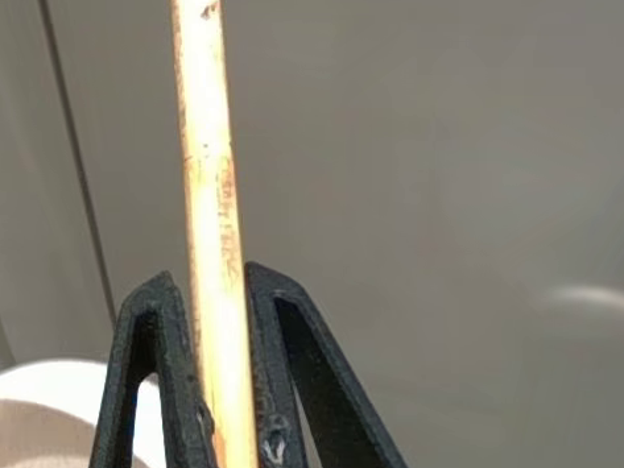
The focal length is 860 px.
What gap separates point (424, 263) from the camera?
1.079 ft

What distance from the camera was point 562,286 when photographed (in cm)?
32.1

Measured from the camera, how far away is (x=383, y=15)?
0.273m

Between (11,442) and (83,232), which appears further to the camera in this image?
(83,232)

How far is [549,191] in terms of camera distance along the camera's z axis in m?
0.299

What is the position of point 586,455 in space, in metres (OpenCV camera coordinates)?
(0.112, 0.093, 0.372)

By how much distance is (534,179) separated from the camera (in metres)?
0.297

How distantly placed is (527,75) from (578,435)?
6.43 inches

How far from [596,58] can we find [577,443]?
0.562 feet

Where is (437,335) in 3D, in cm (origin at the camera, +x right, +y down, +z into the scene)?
(4.7, 4.1, 35.0)

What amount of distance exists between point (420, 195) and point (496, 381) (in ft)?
0.308

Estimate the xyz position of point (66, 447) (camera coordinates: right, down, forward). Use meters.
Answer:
(-0.083, 0.072, 0.276)

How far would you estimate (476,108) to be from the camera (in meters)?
0.286

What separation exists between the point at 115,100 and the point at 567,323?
7.23 inches

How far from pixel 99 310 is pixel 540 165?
8.01 inches

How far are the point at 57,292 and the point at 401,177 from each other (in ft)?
0.573

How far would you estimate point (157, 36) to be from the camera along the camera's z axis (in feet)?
0.966

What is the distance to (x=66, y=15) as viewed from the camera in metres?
0.296

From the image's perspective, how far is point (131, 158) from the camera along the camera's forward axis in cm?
33.1
